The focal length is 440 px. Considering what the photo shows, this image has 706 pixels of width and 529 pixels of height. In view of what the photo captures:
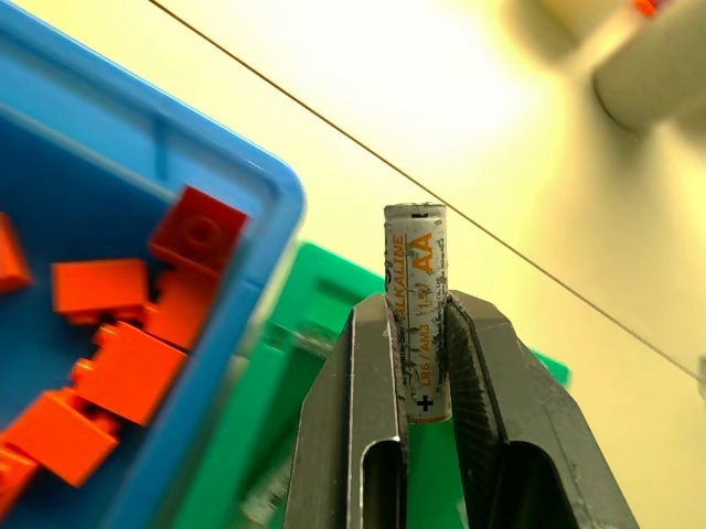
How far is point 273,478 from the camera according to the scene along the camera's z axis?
149 mm

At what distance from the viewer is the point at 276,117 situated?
0.779 feet

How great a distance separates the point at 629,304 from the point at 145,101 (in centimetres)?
34.7

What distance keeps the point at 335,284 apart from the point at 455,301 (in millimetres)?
64

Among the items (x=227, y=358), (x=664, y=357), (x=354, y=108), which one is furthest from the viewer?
(x=664, y=357)

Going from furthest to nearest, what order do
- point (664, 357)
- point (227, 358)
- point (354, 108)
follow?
1. point (664, 357)
2. point (354, 108)
3. point (227, 358)

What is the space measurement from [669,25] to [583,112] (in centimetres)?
7.5

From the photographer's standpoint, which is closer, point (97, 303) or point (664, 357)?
point (97, 303)

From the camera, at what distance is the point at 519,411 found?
0.201 ft

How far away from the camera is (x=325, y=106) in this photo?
25.2 cm

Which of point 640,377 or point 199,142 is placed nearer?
point 199,142

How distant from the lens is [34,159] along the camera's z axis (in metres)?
0.180

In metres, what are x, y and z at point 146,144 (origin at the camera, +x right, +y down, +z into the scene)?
(-0.078, -0.046, 0.168)

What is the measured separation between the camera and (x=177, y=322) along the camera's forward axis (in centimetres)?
16.9

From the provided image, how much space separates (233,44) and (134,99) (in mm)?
113

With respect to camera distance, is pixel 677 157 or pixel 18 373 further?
pixel 677 157

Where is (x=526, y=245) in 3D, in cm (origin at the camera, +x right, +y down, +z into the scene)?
(12.1, -1.3, 29.5)

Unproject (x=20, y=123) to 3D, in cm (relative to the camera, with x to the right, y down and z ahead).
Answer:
(-13.8, -5.9, 18.1)

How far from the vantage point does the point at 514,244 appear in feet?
0.951

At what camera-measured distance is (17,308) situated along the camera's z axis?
0.164m

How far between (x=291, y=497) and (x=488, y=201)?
0.871 ft

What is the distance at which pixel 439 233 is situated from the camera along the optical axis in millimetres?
91
